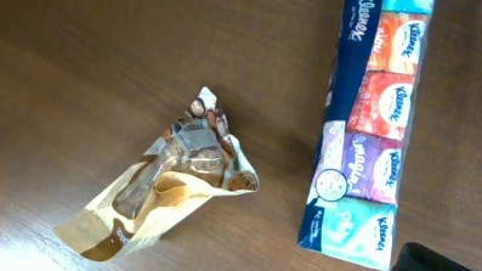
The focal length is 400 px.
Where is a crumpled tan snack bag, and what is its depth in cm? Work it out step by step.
Location: (164, 190)
Edge pixels: (100, 261), (233, 135)
Size in pixels = √((233 − 100)² + (261 − 135)²) = 183 px
True size ≈ 17.9 cm
Distance = focal length × true size ÷ size in pixels = 400 × 17.9 ÷ 183 = 39.1 cm
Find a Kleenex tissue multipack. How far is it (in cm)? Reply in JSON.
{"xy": [370, 109], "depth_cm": 33.0}
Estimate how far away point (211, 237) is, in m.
0.41
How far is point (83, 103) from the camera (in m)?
0.48
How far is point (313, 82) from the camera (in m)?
0.40
